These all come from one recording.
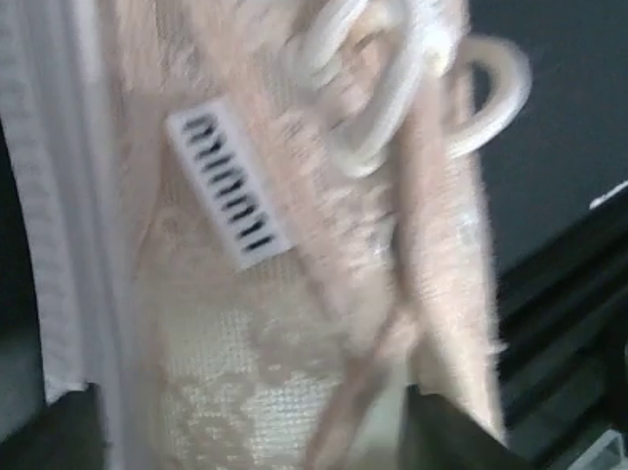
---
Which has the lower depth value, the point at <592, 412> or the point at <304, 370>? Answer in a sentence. The point at <304, 370> sits closer.
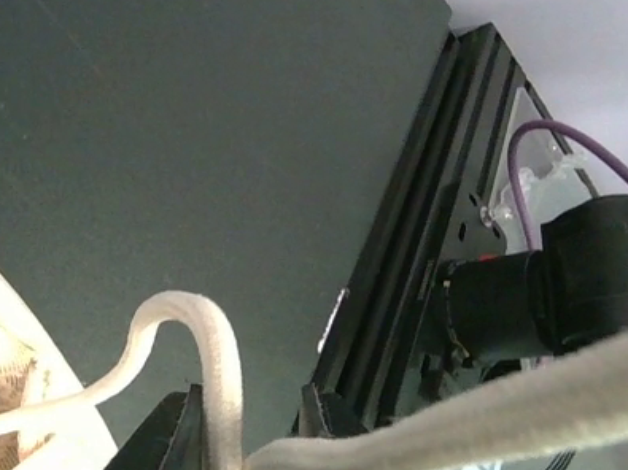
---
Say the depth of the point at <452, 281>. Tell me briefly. Around 39.6 cm.
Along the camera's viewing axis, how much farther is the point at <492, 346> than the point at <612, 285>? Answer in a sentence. The point at <492, 346> sits 6.4 cm further back.
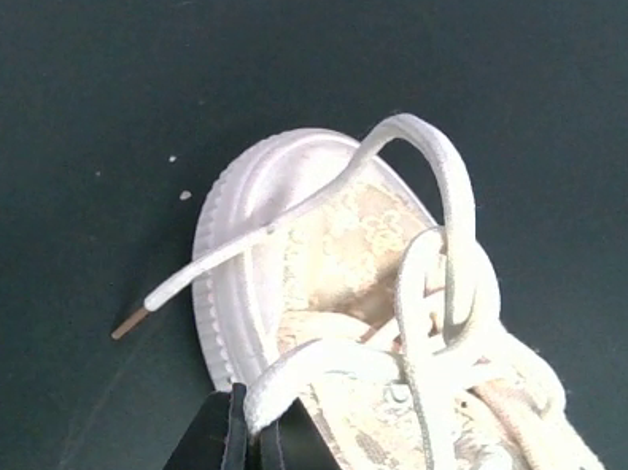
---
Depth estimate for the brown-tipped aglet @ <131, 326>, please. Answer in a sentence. It's roughly 22.7 cm from the lens.
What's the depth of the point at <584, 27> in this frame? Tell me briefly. 38.0 cm or so.
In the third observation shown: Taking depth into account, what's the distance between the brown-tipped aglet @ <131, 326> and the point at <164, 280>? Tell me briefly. Looks like 2.2 cm.
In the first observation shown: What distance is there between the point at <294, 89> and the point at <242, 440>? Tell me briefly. Straight line: 5.9 cm.
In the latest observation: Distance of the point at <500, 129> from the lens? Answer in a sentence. That's 32.8 cm.
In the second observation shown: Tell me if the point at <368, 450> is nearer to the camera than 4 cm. no
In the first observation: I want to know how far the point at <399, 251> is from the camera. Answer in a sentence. The depth is 10.4 cm.
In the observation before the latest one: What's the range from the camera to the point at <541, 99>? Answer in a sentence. That's 65.2 cm.
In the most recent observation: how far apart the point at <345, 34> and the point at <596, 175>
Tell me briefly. Looks like 15.0 cm.
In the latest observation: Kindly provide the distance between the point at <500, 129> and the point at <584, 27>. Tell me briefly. 10.8 cm or so.
